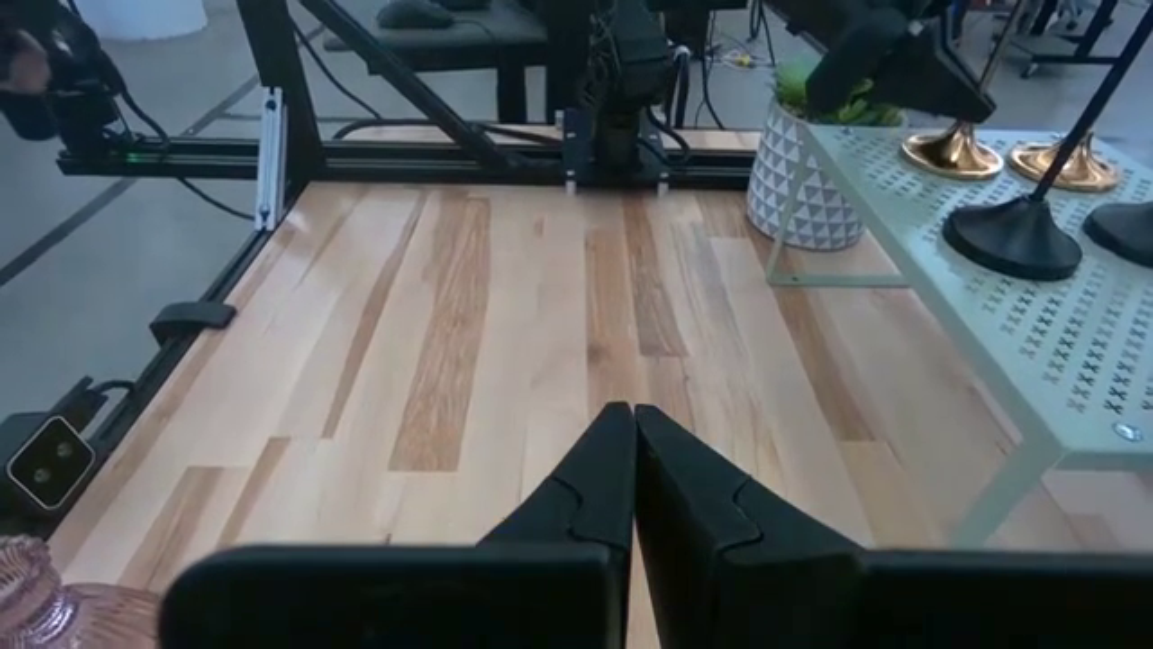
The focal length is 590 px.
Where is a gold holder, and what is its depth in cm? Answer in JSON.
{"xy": [946, 154], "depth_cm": 40.4}
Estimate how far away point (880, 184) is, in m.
0.384
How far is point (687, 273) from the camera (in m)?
0.562
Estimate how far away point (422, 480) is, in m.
0.377
